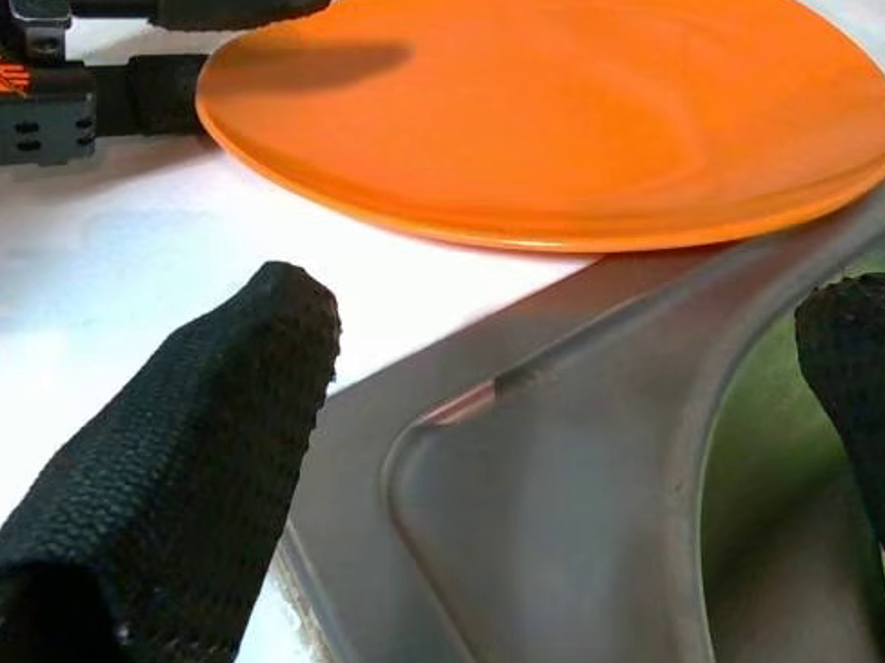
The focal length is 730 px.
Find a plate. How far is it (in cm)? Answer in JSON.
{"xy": [595, 93], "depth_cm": 25.5}
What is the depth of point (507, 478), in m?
0.14
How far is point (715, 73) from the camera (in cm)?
25.8
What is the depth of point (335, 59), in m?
0.28
